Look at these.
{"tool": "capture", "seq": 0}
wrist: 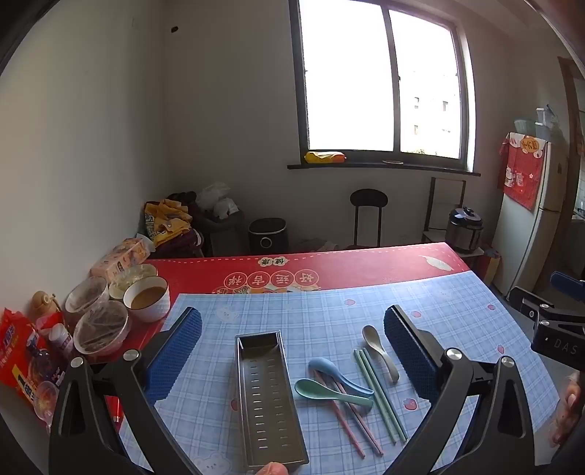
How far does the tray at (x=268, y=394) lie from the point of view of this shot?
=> Around 13.8 inches
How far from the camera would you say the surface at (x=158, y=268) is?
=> Around 29.6 inches
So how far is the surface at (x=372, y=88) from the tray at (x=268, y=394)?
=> Around 67.3 inches
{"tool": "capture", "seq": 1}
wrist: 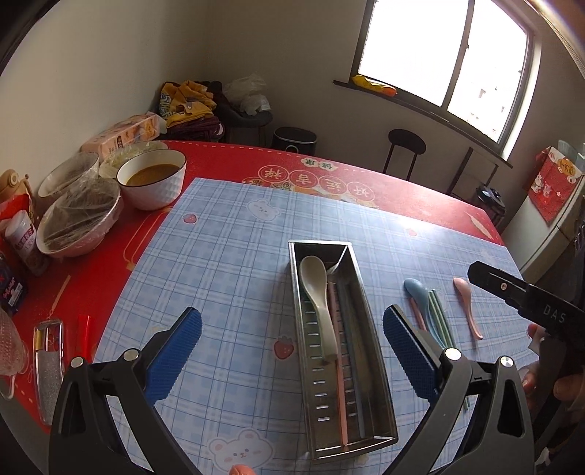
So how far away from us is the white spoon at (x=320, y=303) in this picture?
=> Around 10.9 inches
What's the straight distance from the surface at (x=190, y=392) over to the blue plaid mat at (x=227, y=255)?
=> Around 8.1 inches
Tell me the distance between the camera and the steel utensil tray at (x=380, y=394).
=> Around 7.6 inches
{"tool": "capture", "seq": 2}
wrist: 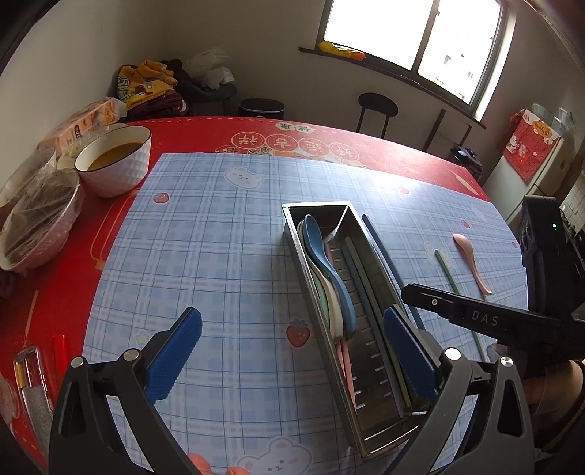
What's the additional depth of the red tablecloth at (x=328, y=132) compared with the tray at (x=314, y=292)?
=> Around 13.3 inches
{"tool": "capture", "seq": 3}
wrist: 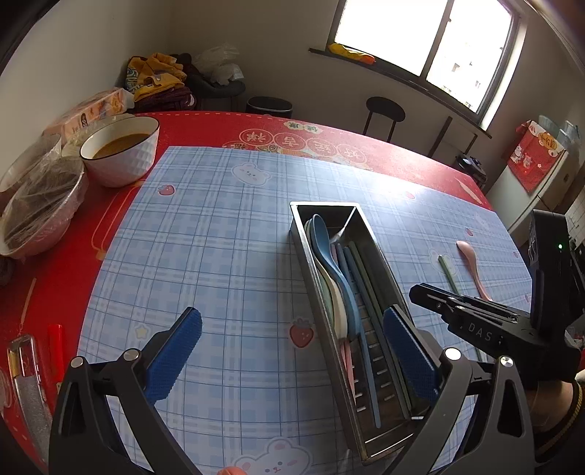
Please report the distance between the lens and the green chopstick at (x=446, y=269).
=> Around 11.9 inches
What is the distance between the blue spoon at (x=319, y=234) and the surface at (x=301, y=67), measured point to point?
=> Around 44.7 inches
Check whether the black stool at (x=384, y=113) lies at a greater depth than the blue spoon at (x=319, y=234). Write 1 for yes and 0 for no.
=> 1
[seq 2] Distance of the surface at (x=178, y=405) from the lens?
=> Around 5.7 inches
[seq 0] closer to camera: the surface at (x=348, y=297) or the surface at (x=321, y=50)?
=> The surface at (x=348, y=297)
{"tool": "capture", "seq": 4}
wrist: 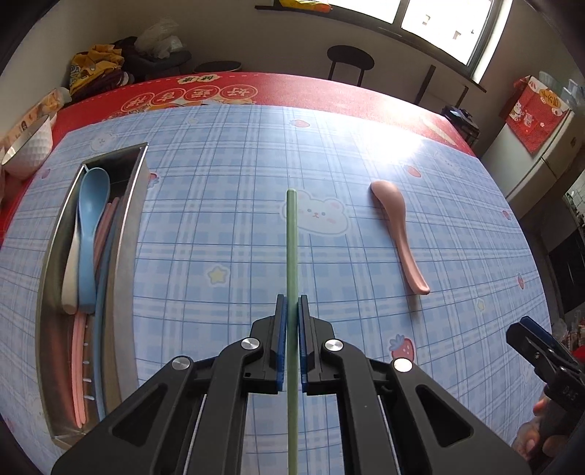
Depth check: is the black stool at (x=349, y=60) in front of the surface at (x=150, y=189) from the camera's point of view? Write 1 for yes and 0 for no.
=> 0
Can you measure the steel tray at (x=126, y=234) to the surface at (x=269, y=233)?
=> Around 4.8 inches
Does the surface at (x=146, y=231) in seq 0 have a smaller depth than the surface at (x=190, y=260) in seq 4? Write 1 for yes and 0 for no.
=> 0
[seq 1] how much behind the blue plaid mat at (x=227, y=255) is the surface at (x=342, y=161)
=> Around 38.4 inches
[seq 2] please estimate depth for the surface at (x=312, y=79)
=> Around 38.9 inches
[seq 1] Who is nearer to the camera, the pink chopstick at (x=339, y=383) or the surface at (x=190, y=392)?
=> The surface at (x=190, y=392)
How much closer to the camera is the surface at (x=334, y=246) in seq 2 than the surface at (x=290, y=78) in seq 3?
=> 26.7 inches
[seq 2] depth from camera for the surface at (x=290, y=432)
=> Around 5.9 inches
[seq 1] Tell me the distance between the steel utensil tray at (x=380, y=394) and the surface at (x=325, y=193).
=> Around 16.1 inches
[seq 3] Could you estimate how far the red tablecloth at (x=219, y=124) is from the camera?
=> Around 17.9 inches
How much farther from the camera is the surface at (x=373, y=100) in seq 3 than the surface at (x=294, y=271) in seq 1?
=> 29.2 inches
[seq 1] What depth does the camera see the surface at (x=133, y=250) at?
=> Around 12.0 inches
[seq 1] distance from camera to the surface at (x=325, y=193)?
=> Around 19.4 inches
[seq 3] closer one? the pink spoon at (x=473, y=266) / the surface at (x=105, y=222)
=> The surface at (x=105, y=222)
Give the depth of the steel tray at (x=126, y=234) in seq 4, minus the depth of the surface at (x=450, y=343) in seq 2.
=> -3.2 inches
